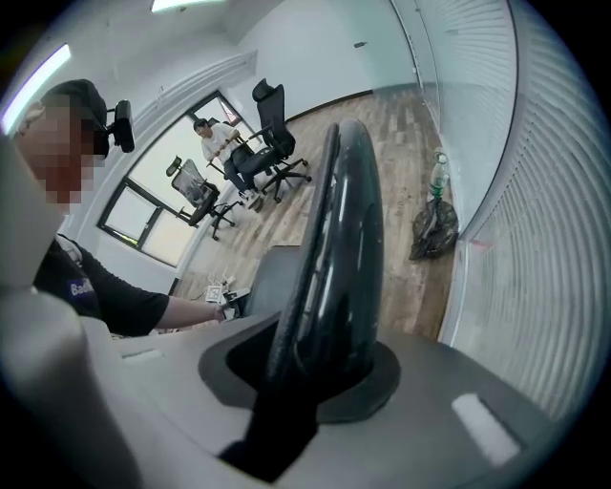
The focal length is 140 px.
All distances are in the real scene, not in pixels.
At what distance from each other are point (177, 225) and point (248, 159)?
2073 millimetres

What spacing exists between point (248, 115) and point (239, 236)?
3260 mm

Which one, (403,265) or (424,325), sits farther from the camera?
(403,265)

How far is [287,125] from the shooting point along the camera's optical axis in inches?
122.39

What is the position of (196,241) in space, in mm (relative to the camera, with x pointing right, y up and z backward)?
(-1989, -41, -2310)

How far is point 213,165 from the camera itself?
1802mm

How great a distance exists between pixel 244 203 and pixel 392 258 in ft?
6.459

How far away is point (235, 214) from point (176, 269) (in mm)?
1661

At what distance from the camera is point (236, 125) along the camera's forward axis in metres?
2.754

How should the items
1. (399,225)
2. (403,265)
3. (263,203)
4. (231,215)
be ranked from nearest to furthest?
1. (403,265)
2. (399,225)
3. (263,203)
4. (231,215)

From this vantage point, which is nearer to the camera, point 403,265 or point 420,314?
point 420,314

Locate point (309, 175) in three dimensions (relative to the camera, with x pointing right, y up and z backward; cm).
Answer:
(6.9, 69.9, -150.2)

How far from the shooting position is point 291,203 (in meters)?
1.405

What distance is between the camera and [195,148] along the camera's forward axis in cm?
222.2

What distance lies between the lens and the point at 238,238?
163.6 centimetres

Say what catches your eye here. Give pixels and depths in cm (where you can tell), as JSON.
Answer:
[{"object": "glossy backrest", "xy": [339, 249]}, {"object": "dark bag", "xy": [434, 230], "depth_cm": 56.4}, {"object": "bottle", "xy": [439, 177]}]

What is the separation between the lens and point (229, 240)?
5.654ft

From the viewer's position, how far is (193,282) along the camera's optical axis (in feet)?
5.884
